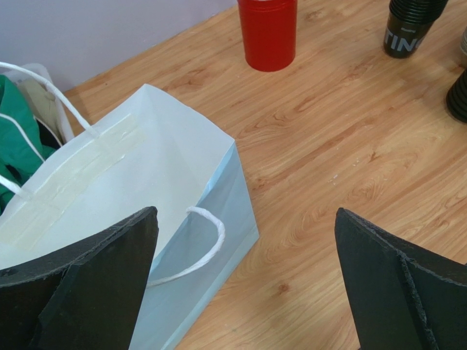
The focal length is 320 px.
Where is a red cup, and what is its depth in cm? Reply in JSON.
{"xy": [267, 15], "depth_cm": 53.0}
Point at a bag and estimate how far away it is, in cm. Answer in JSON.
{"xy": [152, 157], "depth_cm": 35.1}
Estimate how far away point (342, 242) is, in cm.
13.7
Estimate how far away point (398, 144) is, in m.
0.537
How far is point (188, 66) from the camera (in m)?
0.673
